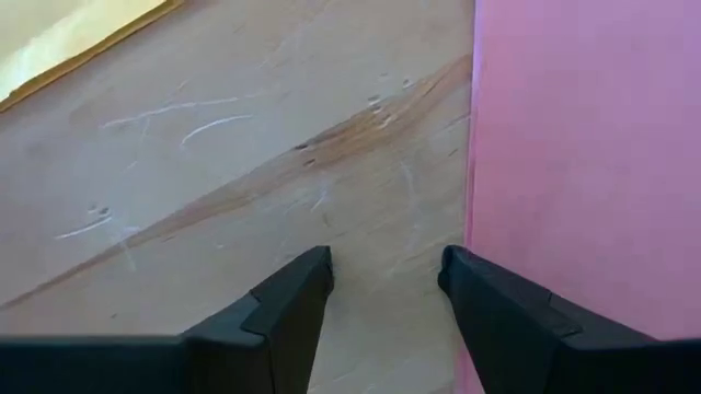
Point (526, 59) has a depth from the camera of 0.098 m.
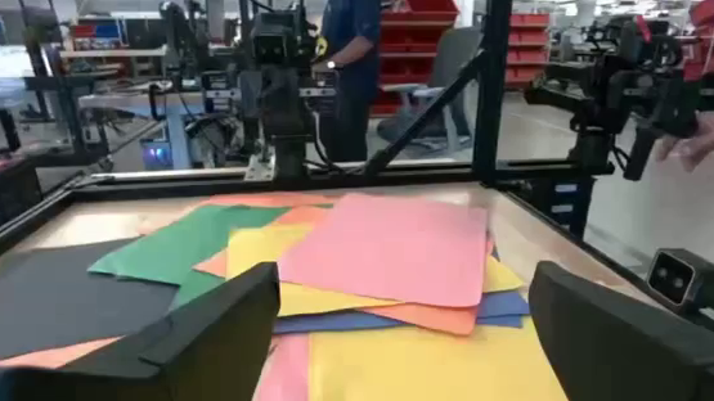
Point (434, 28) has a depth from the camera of 4.705 m.
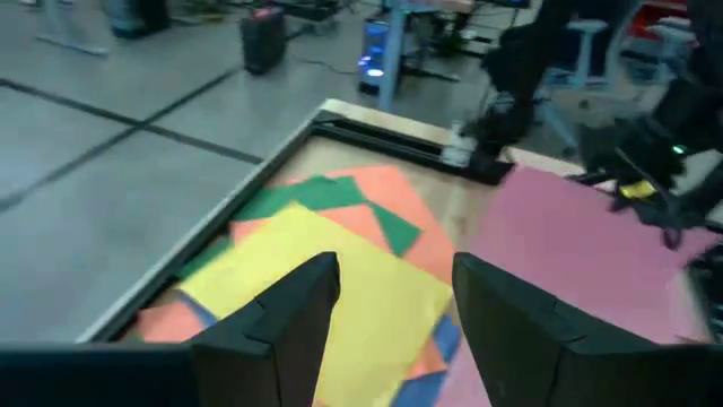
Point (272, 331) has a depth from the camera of 0.060 m.
